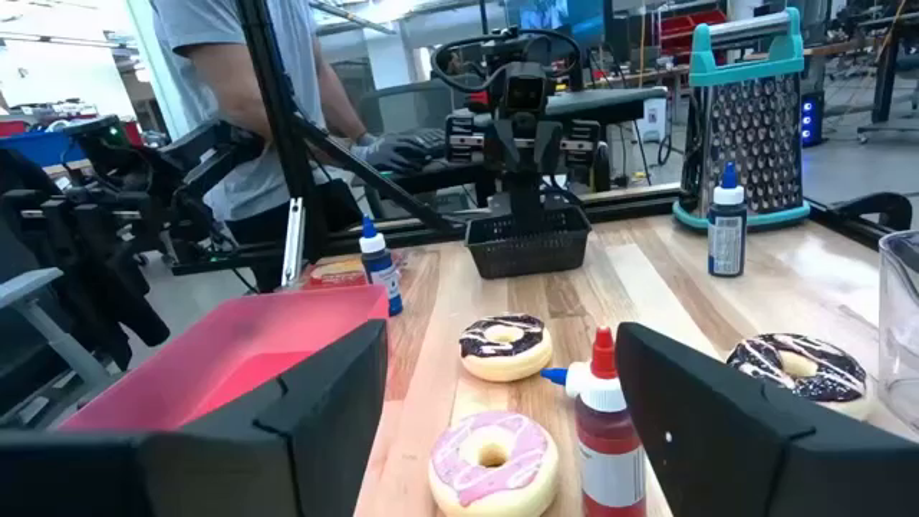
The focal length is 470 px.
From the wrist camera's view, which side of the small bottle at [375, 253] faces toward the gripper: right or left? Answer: right
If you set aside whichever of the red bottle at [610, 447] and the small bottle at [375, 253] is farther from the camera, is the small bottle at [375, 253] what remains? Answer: no
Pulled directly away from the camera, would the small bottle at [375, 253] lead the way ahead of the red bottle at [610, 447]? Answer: yes
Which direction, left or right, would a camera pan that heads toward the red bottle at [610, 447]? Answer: right
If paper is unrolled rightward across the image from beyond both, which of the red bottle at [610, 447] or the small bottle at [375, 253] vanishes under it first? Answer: the small bottle
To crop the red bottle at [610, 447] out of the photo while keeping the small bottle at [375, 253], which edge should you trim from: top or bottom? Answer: bottom
